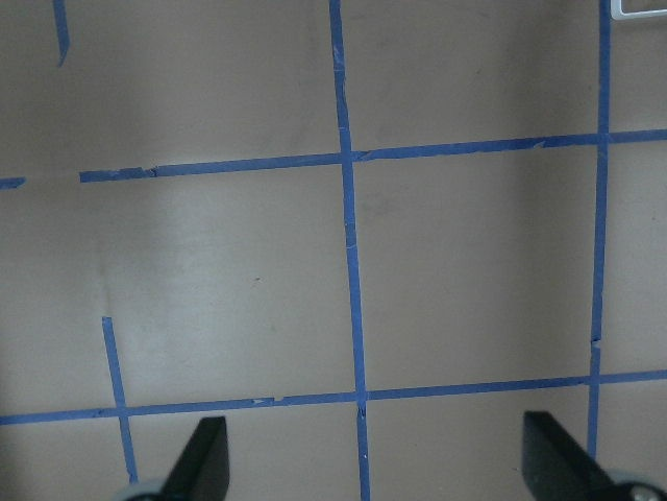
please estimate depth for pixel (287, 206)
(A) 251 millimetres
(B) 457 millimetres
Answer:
B
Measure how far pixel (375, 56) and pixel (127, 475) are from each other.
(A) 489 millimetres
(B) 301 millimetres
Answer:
A
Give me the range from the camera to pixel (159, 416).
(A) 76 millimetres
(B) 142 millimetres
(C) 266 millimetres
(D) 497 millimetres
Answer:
D
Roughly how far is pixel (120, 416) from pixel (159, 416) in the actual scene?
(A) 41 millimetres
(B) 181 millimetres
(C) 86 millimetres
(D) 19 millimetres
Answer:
A
